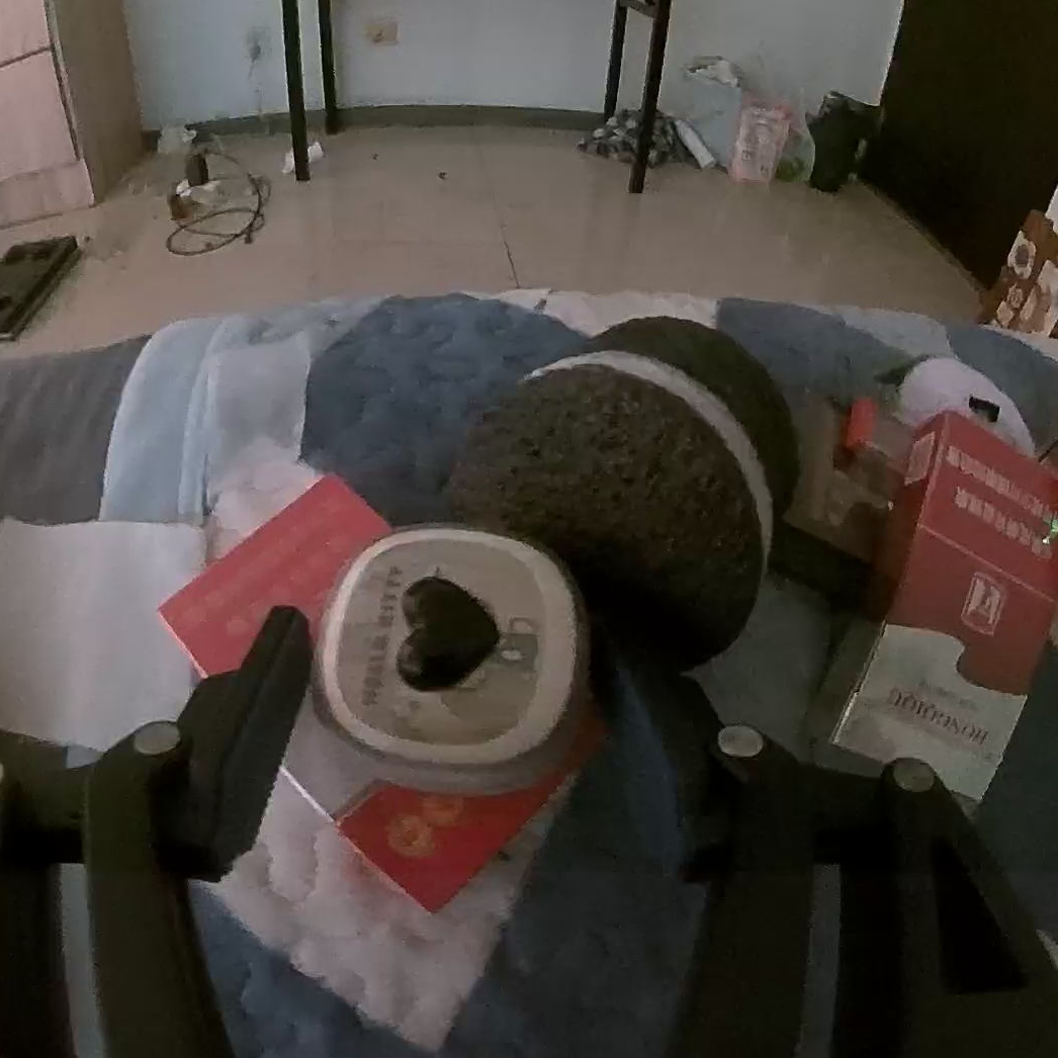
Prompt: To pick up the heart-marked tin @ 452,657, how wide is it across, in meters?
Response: roughly 0.043 m

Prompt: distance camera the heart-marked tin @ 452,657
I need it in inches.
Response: roughly 3.6 in

